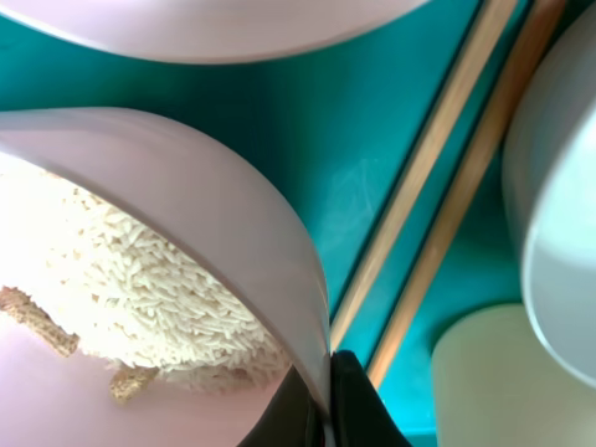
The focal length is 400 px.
[request] Measure how far the surface at <355, 78> and the surface at <432, 422> are from each other. Answer in mm. A rough figure will do. Reply in plain English.
[reply] The straight-line distance between the surface at <355, 78> and the surface at <432, 422> is 169 millimetres.
[request] Camera distance of the surface at <194, 383> in mm? A rough figure will do. Reply in plain English.
[reply] The depth of the surface at <194, 383> is 138 millimetres.
[request] Let me know the depth of the surface at <530, 145>. Answer in mm. A rough figure will do. Reply in plain English.
[reply] Relative to the camera, the surface at <530, 145> sits at a depth of 85 millimetres.
[request] How far is the surface at <397, 260> located from the surface at <530, 145> in mm? A rough figure will do. Reply in plain English.
[reply] The segment joining the surface at <397, 260> and the surface at <530, 145> has a length of 63 millimetres.
[request] Depth estimate for the surface at <355, 78>, please. Answer in mm. A rough figure will do. Reply in plain English.
[reply] The surface at <355, 78> sits 108 millimetres from the camera.
[request] Depth reading at the surface at <342, 380> in mm? A rough figure will do. Reply in plain English.
[reply] The camera is separated from the surface at <342, 380> by 74 millimetres.
